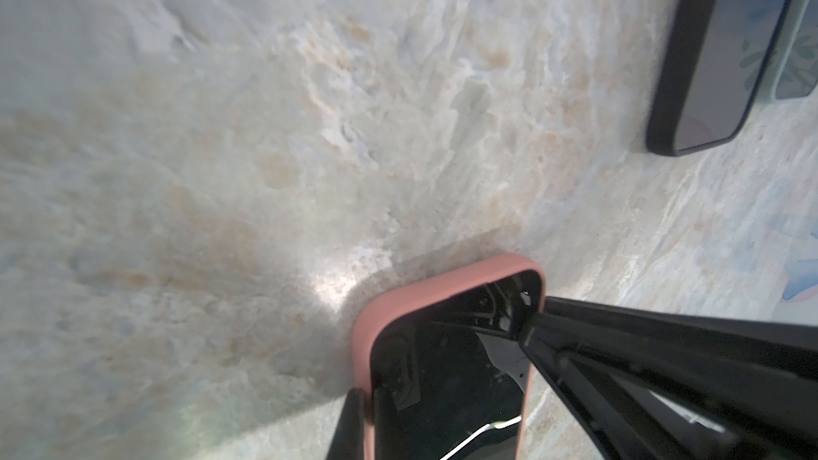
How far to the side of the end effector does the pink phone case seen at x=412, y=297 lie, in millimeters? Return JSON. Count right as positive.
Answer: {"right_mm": 14}
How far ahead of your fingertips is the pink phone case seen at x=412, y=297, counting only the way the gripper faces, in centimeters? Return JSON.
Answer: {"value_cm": 1.3}
